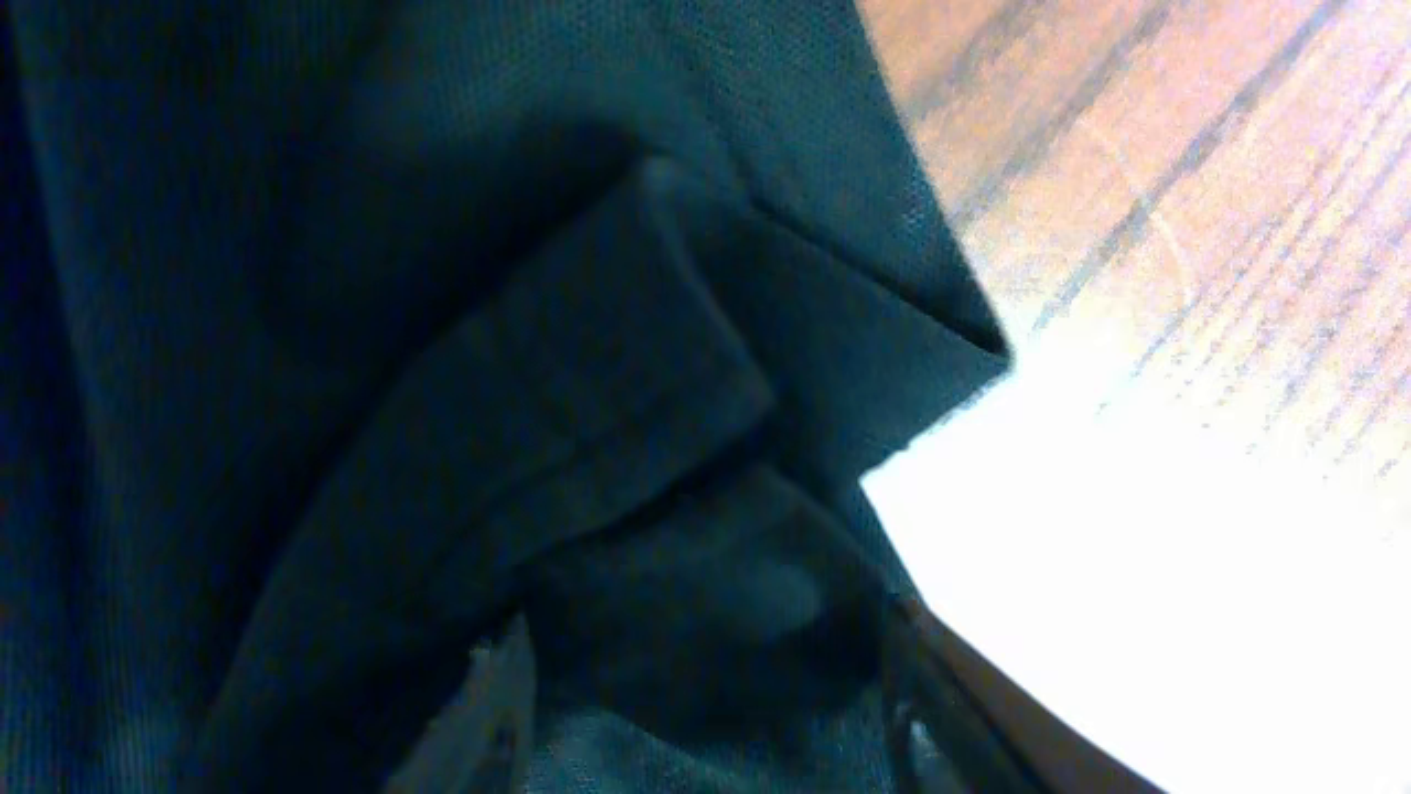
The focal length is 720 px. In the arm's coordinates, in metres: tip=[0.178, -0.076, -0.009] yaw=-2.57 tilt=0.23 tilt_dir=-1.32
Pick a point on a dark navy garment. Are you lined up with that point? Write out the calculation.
Dark navy garment: pixel (492, 305)
Going straight down, the gripper lands at: (695, 644)
Error right in the picture ≈ -0.025 m
Error up in the picture ≈ 0.046 m
Picture right, in the arm's axes = (cos(yaw), sin(yaw)) = (cos(-2.57), sin(-2.57)) = (-0.841, -0.541)
Picture up, in the arm's axes = (-sin(yaw), cos(yaw)) = (0.541, -0.841)
Move = error right · picture right + error up · picture up = -0.025 · (-0.841, -0.541) + 0.046 · (0.541, -0.841) = (0.046, -0.025) m
Goal = tip + move = (0.178, -0.076) + (0.046, -0.025) = (0.224, -0.101) m
Distance to move = √(0.046² + (-0.025)²) = 0.052 m
Lined up (within 0.02 m)? 0.052 ≥ 0.02, so no
